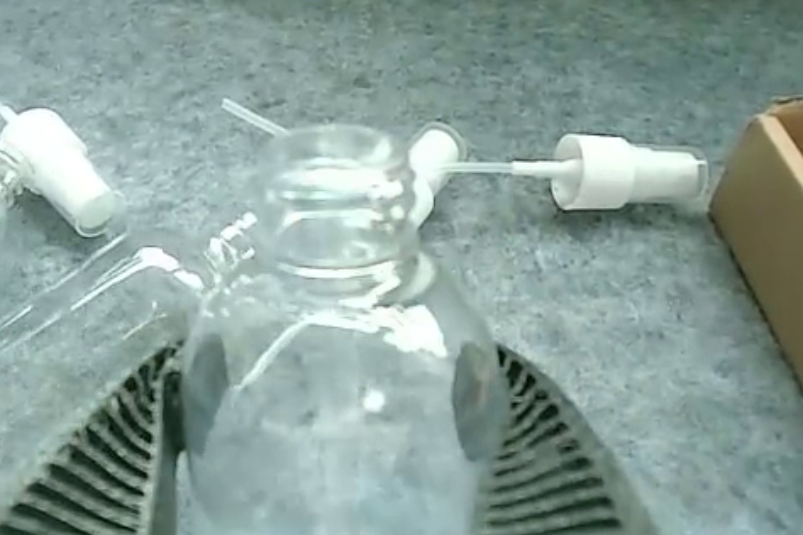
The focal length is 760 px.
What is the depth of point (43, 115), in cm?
24.1
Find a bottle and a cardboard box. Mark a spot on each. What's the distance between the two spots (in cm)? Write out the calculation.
Bottle: at (382, 391), depth ≈ 10.1 cm
Cardboard box: at (778, 217), depth ≈ 20.4 cm
Offset in the image plane ≈ 11.5 cm
Depth offset = 20.4 - 10.1 = 10.3 cm
Straight-line distance = √(offset in the image plane² + depth offset²) = √(11.5² + 10.3²) = 15.4 cm
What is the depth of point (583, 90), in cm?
27.5
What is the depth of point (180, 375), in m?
0.113
